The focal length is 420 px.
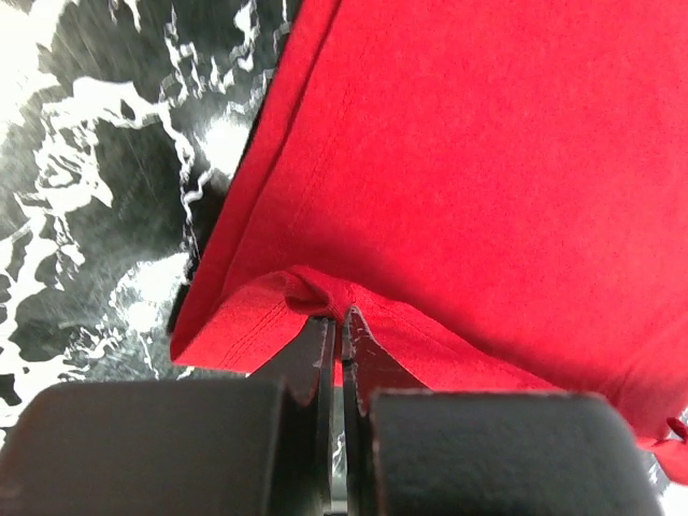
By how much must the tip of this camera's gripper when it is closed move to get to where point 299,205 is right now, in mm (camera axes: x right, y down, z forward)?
(-19, -44, 39)

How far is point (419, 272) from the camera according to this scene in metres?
0.23

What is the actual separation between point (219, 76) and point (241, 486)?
15.3 centimetres

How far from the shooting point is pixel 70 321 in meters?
0.16

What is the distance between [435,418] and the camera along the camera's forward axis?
33 millimetres

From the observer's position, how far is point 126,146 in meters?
0.15

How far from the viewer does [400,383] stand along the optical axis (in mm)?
81

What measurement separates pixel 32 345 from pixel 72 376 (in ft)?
0.07

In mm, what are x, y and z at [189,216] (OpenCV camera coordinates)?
(-63, -18, 168)

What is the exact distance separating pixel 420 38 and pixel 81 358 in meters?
0.20

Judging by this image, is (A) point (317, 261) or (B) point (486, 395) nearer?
(B) point (486, 395)

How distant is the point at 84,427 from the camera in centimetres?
3.2

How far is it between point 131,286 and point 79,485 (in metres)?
0.15

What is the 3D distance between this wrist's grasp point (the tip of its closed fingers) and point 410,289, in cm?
8.5

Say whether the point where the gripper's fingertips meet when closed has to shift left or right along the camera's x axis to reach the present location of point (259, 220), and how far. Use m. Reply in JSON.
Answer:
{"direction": "left", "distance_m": 0.035}

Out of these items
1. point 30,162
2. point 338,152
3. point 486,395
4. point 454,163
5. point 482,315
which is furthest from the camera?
point 482,315

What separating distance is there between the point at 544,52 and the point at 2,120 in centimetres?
22.3

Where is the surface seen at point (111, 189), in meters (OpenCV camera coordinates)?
(-0.086, -0.026, 0.152)

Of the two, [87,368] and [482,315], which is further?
[482,315]

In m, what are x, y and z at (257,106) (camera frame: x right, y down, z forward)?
(-0.034, -0.061, 0.163)

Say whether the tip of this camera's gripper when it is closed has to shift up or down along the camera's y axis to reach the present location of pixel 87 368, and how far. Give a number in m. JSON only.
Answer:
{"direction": "down", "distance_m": 0.025}

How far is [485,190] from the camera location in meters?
0.22

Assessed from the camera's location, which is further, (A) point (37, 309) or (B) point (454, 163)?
(B) point (454, 163)

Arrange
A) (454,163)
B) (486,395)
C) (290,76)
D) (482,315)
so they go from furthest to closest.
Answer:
(482,315)
(454,163)
(290,76)
(486,395)

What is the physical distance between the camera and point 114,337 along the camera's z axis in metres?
0.17

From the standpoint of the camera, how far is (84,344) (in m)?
0.17

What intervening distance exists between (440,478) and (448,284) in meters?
0.21
